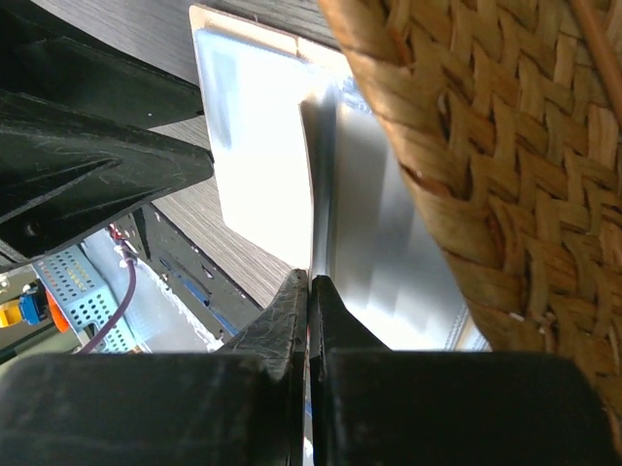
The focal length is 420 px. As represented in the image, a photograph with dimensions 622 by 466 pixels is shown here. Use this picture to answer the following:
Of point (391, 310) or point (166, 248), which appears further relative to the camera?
point (166, 248)

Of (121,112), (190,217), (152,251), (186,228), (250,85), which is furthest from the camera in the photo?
(152,251)

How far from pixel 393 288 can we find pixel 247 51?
0.332 feet

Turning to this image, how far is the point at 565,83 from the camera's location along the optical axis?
77 mm

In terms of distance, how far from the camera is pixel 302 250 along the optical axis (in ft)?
0.61

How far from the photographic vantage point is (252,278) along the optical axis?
10.23 inches

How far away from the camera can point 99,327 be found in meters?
0.78

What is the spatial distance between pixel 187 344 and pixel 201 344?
66 millimetres

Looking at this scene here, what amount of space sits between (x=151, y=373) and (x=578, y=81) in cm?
8.8

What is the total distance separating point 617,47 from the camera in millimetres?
76

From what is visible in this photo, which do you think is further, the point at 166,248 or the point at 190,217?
the point at 166,248

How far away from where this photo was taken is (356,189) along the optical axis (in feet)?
0.48

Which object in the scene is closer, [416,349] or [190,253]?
[416,349]

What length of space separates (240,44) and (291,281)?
8.6 cm

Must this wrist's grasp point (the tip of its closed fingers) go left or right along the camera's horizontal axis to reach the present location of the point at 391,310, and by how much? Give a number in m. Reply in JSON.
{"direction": "right", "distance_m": 0.032}

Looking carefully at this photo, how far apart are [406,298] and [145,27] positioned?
0.18 meters

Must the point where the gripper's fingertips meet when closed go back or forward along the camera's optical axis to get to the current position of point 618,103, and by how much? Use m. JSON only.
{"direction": "back", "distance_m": 0.071}

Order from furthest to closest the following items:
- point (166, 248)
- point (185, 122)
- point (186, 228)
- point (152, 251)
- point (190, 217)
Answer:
point (152, 251)
point (166, 248)
point (186, 228)
point (190, 217)
point (185, 122)

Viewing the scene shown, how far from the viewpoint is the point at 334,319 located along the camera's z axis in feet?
0.32

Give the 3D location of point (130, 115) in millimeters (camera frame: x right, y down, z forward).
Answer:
(-83, -54, 193)

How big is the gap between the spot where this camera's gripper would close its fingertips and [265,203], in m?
0.05

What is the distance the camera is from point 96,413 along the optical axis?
3.2cm

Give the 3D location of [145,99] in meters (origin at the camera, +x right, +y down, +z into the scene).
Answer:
(-0.074, -0.060, 0.188)

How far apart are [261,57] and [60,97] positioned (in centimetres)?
9.7

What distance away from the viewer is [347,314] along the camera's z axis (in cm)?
10.2

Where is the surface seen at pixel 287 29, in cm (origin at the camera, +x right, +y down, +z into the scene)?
(-0.8, -6.6, 13.7)

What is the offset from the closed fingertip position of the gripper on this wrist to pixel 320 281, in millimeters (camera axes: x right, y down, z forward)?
(3, -2, -18)
